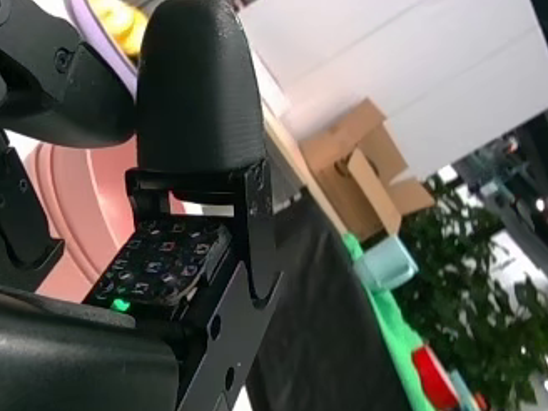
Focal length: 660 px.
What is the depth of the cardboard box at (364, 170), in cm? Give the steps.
True size ≈ 40.8 cm
Edges: (334, 122), (399, 227)
Apparent size = √((399 - 334)² + (227 - 122)²) = 123 px
Depth = focal length × true size / apparent size = 660 × 40.8 / 123 = 218.9 cm
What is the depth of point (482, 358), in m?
3.388
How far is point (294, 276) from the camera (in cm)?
111.5
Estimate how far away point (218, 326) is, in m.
0.114
